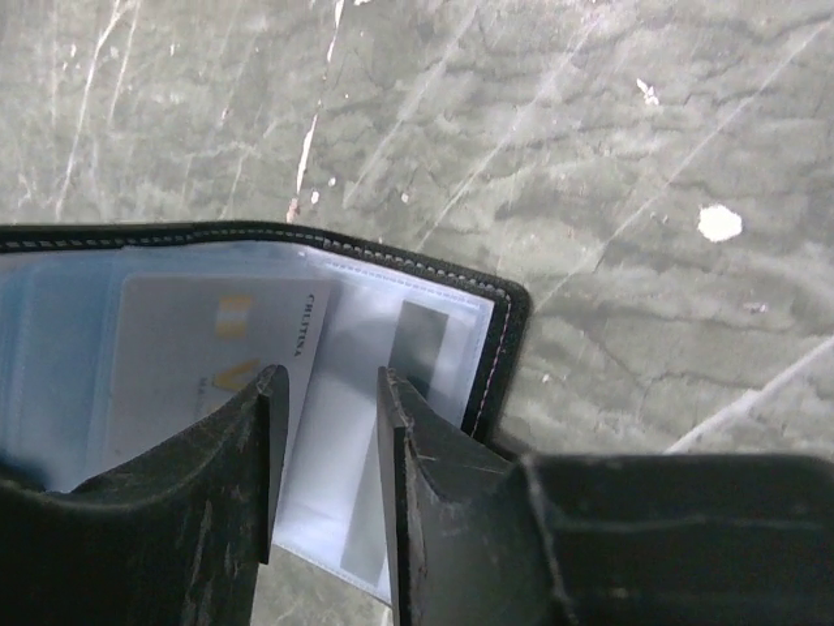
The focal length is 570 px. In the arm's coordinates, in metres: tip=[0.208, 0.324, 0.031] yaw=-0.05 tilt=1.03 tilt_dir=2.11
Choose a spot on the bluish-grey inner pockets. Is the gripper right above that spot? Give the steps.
Bluish-grey inner pockets: pixel (26, 352)
Where the gripper would land: (389, 369)
Error right in the picture ≈ -0.018 m
Error up in the picture ≈ 0.013 m
Picture right, in the arm's axes = (cos(yaw), sin(yaw)) = (cos(-0.05), sin(-0.05)) = (0.999, -0.050)
Picture up, in the arm's axes = (-sin(yaw), cos(yaw)) = (0.050, 0.999)
Move = error right × picture right + error up × picture up = -0.018 × (0.999, -0.050) + 0.013 × (0.050, 0.999) = (-0.017, 0.014) m
New position = tip + move = (0.208, 0.324) + (-0.017, 0.014) = (0.191, 0.338) m
Distance to move = √((-0.017)² + 0.014²) = 0.022 m
Lined up (within 0.02 m)? 0.022 ≥ 0.02, so no
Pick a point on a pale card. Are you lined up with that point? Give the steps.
Pale card: pixel (196, 346)
Where the gripper would land: (389, 369)
Error right in the picture ≈ -0.017 m
Error up in the picture ≈ 0.010 m
Picture right, in the arm's axes = (cos(yaw), sin(yaw)) = (cos(-0.05), sin(-0.05)) = (0.999, -0.050)
Picture up, in the arm's axes = (-sin(yaw), cos(yaw)) = (0.050, 0.999)
Move = error right × picture right + error up × picture up = -0.017 × (0.999, -0.050) + 0.010 × (0.050, 0.999) = (-0.016, 0.011) m
New position = tip + move = (0.208, 0.324) + (-0.016, 0.011) = (0.192, 0.335) m
Distance to move = √((-0.016)² + 0.011²) = 0.019 m
Lined up (within 0.02 m)? 0.019 < 0.02, so yes
